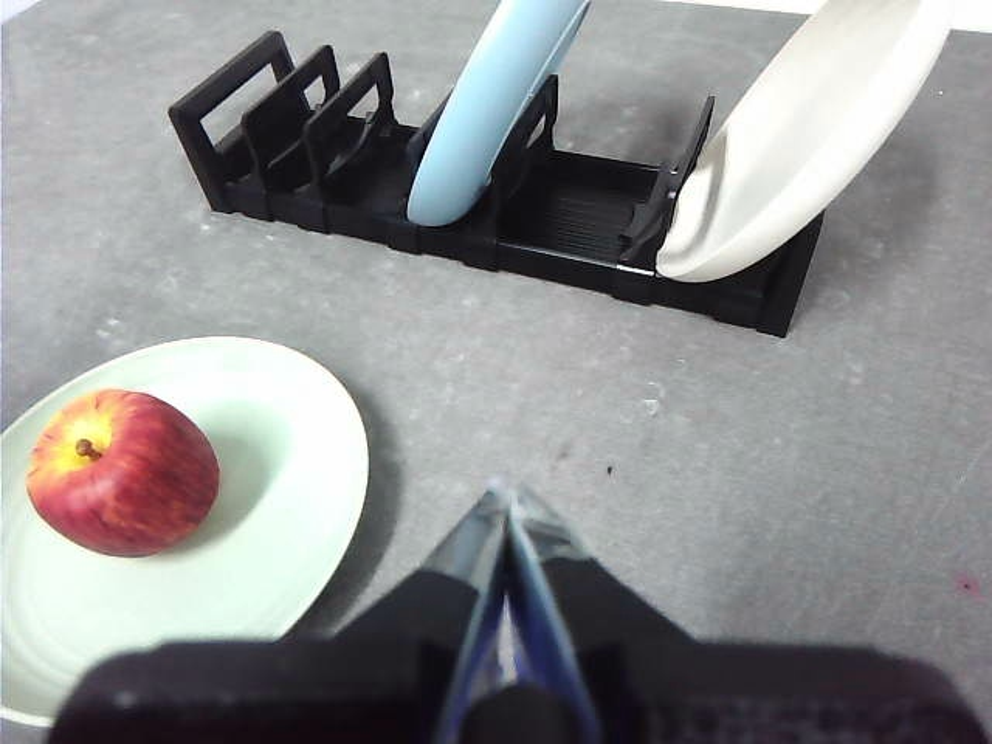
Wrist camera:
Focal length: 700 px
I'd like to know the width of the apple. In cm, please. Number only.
7.3
